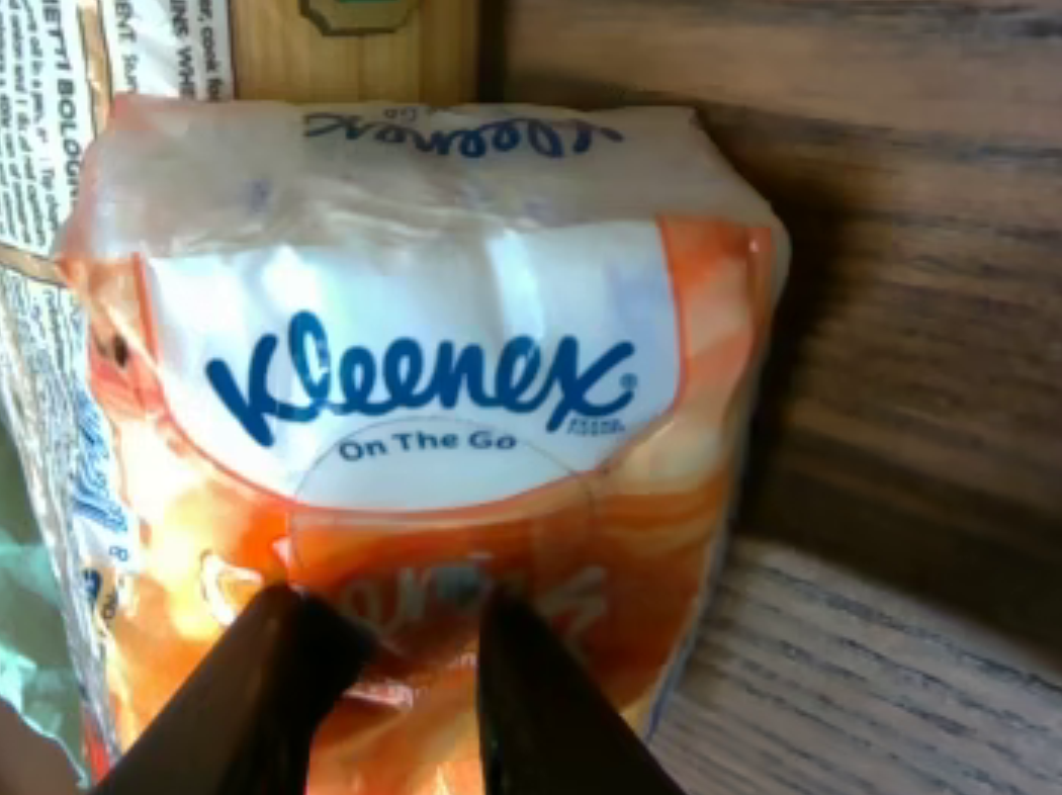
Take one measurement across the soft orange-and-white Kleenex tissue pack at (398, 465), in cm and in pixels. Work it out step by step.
Real span ≈ 5.3 cm
Edges: (110, 460), (735, 471)
Span in the image = √((735 - 110)² + (471 - 460)²) = 625 px
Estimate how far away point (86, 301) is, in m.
0.081
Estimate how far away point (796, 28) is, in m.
0.079
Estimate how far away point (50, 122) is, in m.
0.095
